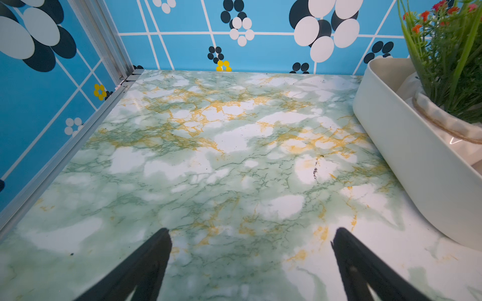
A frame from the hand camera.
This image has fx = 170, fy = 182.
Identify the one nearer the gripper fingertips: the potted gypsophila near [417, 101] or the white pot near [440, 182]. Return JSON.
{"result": "white pot"}
